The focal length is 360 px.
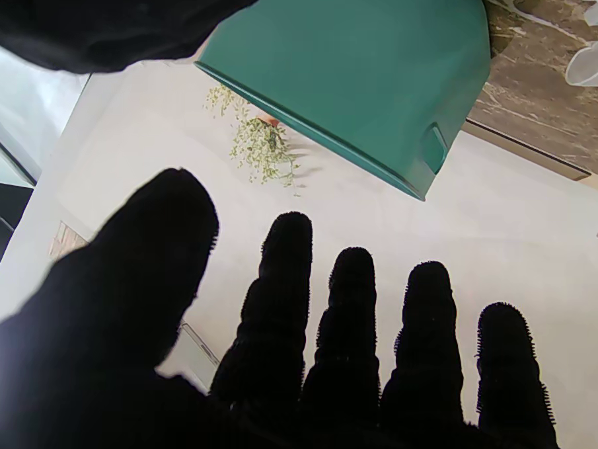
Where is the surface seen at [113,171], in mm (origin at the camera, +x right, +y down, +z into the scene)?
(-502, -143, 1009)

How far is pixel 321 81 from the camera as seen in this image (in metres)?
0.275

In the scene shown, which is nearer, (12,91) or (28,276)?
(28,276)

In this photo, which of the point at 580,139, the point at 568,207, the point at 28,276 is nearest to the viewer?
the point at 580,139

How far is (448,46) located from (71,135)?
1.185 metres

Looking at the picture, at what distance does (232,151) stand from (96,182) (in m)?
0.469

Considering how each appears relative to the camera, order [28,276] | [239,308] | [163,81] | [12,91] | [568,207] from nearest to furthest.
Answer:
[568,207] < [239,308] < [163,81] < [28,276] < [12,91]

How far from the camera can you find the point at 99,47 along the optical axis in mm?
149

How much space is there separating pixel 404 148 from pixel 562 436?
0.506 metres

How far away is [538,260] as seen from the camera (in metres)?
0.526

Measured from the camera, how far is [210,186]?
0.846m

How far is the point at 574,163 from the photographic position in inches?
17.57

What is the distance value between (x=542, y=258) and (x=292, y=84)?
47.1cm

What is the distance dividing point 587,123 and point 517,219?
0.232m

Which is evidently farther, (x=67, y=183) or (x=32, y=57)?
(x=67, y=183)

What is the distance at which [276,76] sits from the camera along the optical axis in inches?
11.57

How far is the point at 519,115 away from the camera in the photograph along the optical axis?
407 millimetres

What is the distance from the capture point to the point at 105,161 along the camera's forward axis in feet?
3.383

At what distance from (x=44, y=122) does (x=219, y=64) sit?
6.253ft

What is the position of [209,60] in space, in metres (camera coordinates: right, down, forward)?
(-0.081, -0.149, 0.335)

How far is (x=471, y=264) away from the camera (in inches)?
22.41

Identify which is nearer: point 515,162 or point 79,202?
point 515,162

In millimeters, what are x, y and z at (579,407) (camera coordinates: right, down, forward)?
(391, 256, 474)
